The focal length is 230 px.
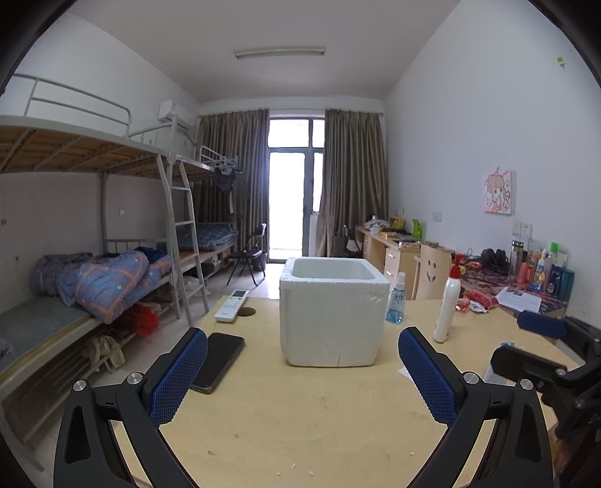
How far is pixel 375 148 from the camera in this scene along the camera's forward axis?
11.180 feet

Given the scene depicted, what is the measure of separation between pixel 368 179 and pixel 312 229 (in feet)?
4.210

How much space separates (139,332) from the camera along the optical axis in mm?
1385

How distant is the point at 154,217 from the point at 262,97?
273.5 cm

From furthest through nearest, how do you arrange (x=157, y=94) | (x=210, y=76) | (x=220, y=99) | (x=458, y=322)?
(x=220, y=99), (x=210, y=76), (x=157, y=94), (x=458, y=322)

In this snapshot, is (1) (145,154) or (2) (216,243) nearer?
(1) (145,154)

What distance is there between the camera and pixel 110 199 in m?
1.822

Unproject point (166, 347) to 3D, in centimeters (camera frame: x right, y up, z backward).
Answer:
(-101.4, -64.8, -143.2)

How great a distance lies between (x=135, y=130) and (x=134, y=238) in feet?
4.497

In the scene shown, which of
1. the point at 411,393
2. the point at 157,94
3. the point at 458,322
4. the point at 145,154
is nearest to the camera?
the point at 411,393

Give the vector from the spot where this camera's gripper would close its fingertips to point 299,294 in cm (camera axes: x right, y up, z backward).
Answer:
(-0.4, -1.5, -21.2)

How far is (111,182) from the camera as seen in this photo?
1794 mm

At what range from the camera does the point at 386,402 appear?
0.286m

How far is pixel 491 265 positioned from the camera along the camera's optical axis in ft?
3.431

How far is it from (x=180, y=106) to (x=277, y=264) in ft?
10.213

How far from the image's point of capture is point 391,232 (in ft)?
8.550

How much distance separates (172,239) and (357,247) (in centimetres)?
234.1

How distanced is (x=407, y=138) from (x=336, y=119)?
4.452 ft

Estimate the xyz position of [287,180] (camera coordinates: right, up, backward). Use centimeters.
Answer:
(-24.8, 138.1, -378.5)

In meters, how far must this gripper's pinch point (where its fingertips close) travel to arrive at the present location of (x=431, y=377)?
0.078

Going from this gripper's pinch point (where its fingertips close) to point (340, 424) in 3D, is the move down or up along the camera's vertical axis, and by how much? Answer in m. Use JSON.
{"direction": "down", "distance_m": 0.184}

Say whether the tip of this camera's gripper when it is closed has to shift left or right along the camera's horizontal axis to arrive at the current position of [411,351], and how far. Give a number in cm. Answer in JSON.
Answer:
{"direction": "right", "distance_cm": 5.0}

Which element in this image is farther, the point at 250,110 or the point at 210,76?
the point at 250,110

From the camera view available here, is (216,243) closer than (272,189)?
Yes

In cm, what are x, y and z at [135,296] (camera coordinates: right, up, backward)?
(-107.3, -22.8, -119.3)

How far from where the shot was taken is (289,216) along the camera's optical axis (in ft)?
12.850

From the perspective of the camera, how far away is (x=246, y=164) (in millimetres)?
3525
